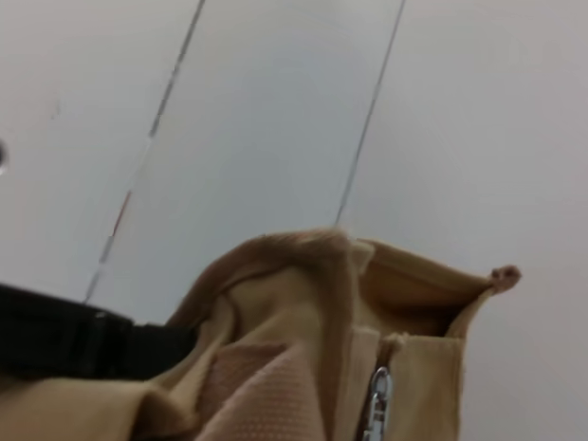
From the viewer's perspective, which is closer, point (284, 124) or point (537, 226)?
point (537, 226)

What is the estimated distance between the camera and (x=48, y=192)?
76.3cm

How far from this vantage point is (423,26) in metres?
0.70

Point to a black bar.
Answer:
(79, 339)

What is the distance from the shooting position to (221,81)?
83.1 centimetres

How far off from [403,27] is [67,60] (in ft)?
1.42

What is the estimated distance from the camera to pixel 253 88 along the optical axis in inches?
31.50

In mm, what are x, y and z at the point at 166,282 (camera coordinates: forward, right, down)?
(763, -169, 82)

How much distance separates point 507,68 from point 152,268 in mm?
506

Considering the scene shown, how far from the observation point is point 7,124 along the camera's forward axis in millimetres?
712

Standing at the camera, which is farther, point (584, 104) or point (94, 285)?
point (94, 285)

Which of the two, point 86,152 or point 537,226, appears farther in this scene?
point 86,152

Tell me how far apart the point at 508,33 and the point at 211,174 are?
40.7 centimetres

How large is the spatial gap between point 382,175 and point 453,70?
144 millimetres

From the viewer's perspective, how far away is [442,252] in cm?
59.4

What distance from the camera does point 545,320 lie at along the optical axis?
0.53m

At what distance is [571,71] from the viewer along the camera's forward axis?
0.59 m

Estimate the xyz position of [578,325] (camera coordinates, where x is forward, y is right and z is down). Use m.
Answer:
(0.512, 0.253, 0.094)
